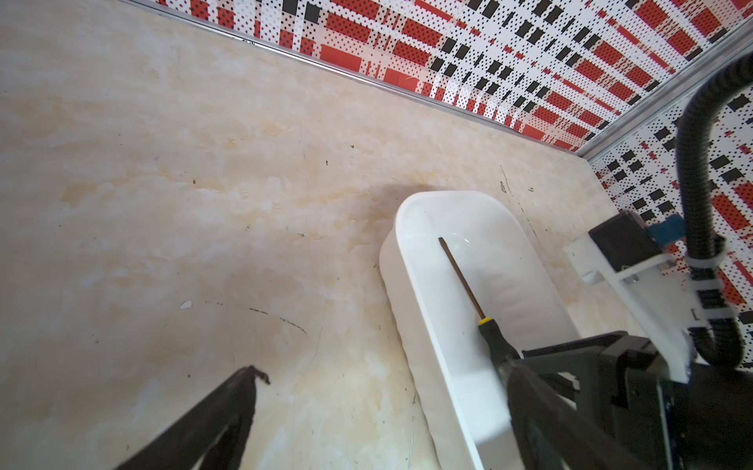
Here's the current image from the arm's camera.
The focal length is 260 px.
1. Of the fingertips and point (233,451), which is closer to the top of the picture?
The fingertips.
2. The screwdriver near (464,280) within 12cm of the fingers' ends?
No.
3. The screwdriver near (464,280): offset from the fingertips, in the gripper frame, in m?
0.100m to the right; 0.092m down; 0.182m forward.
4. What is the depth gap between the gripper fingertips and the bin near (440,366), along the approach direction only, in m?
About 0.055m.
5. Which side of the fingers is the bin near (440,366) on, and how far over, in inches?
1.6in to the right.
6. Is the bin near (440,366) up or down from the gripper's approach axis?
Down.
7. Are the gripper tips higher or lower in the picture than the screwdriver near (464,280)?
Lower.
